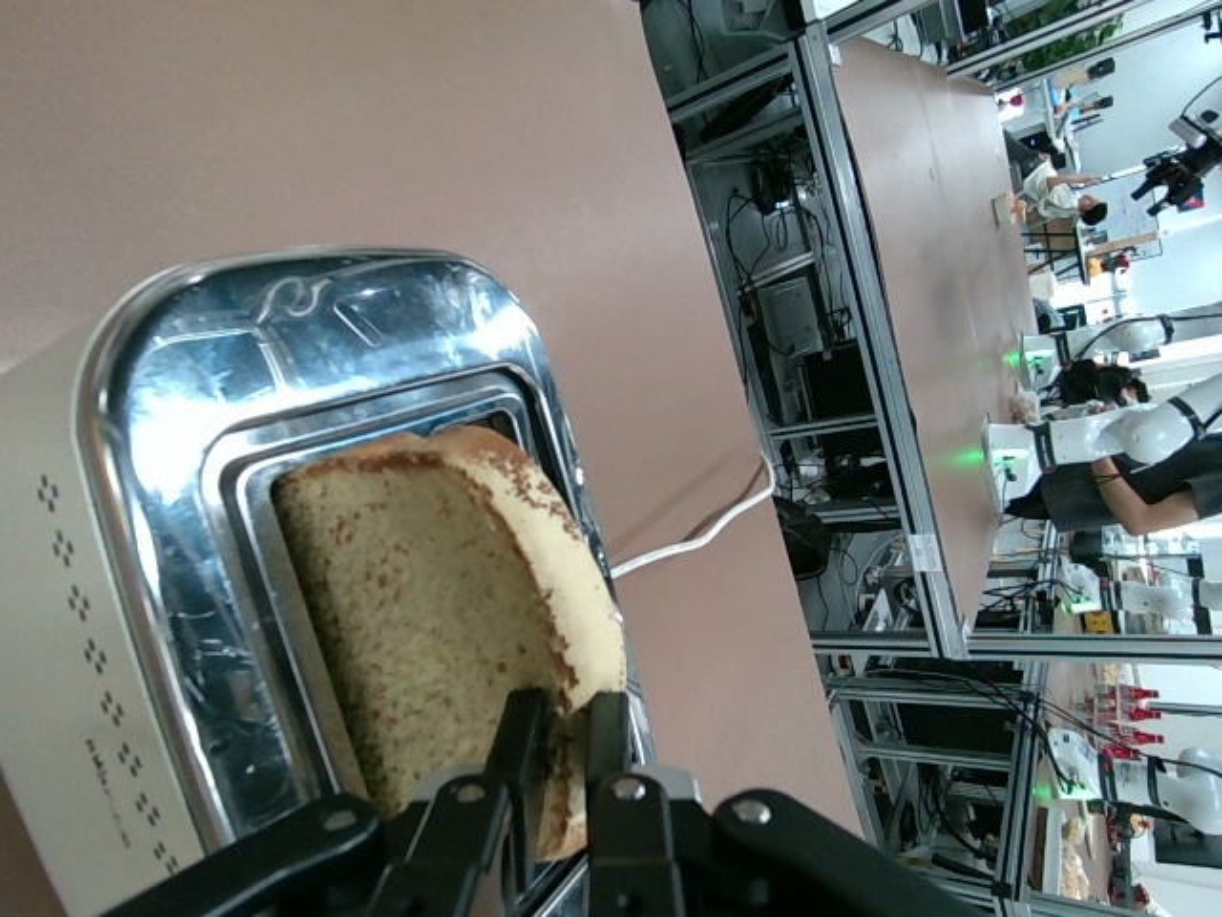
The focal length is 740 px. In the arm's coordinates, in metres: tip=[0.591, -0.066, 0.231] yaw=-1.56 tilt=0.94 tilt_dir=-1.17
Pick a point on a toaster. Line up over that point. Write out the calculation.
Toaster: pixel (172, 721)
Going straight down, the gripper lands at: (145, 679)
Error right in the image ≈ -0.058 m (measured in the arm's xy plane; from this camera angle, the point appears right of the landing spot)
Error up in the image ≈ 0.004 m
Image right, in the arm's axes = (cos(yaw), sin(yaw)) = (cos(-1.56), sin(-1.56)) = (0.011, -1.000)
Image up, in the arm's axes = (-sin(yaw), cos(yaw)) = (1.000, 0.011)
Move = error right · image right + error up · image up = -0.058 · (0.011, -1.000) + 0.004 · (1.000, 0.011) = (0.003, 0.058) m
Target = tip + move = (0.591, -0.066) + (0.003, 0.058) = (0.594, -0.008) m
Distance to move = √(0.003² + 0.058²) = 0.058 m
Lined up to begin with (within 0.02 m)? 0.058 ≥ 0.02, so no
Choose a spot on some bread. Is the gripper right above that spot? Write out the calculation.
Bread: pixel (451, 577)
Going straight down, the gripper lands at: (145, 679)
Error right in the image ≈ -0.020 m (measured in the arm's xy plane; from this camera angle, the point appears right of the landing spot)
Error up in the image ≈ 0.033 m
Image right, in the arm's axes = (cos(yaw), sin(yaw)) = (cos(-1.56), sin(-1.56)) = (0.011, -1.000)
Image up, in the arm's axes = (-sin(yaw), cos(yaw)) = (1.000, 0.011)
Move = error right · image right + error up · image up = -0.020 · (0.011, -1.000) + 0.033 · (1.000, 0.011) = (0.033, 0.020) m
Target = tip + move = (0.591, -0.066) + (0.033, 0.020) = (0.624, -0.046) m
Distance to move = √(0.033² + 0.020²) = 0.039 m
Lined up (within 0.02 m)? 0.039 ≥ 0.02, so no
